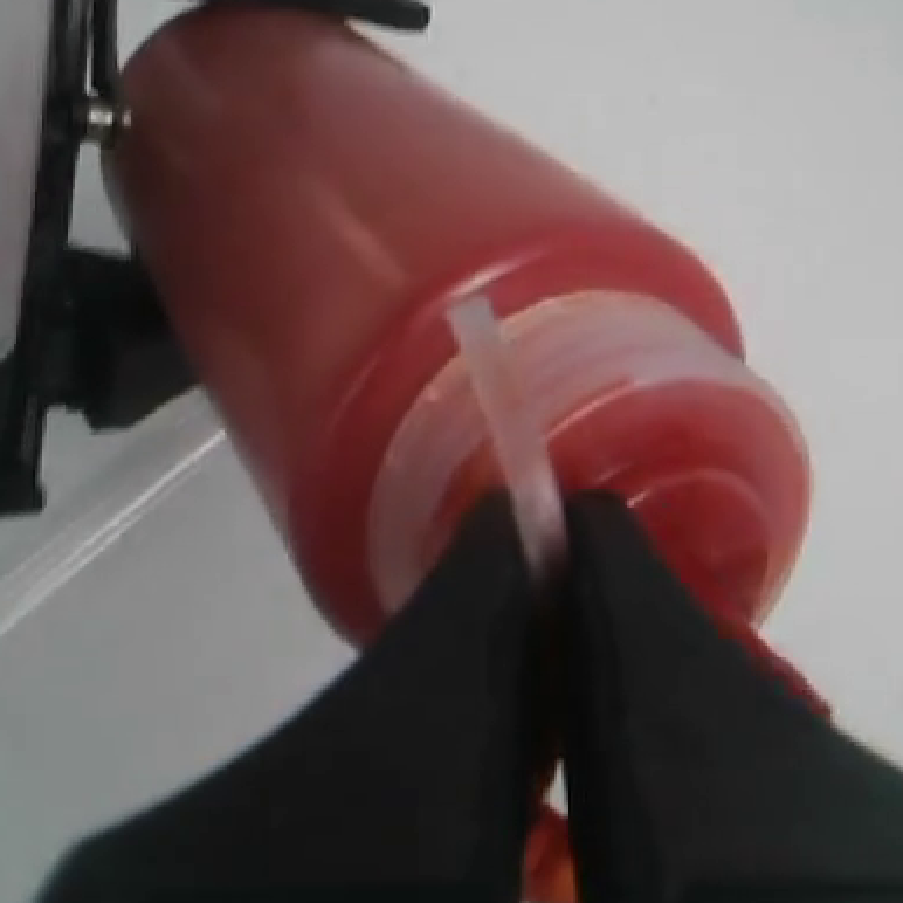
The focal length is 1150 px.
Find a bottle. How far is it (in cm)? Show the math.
Position in the image: (314, 200)
Opposite edges: (234, 439), (648, 226)
Size in pixels = sqrt((648 - 234)**2 + (439 - 226)**2) = 466 px
Actual size ~ 6.2 cm
Depth = focal length * actual size / size in pixels = 1150 * 6.2 / 466 = 15.3 cm
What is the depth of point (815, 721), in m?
0.07
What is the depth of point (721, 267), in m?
0.43
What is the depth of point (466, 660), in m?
0.08
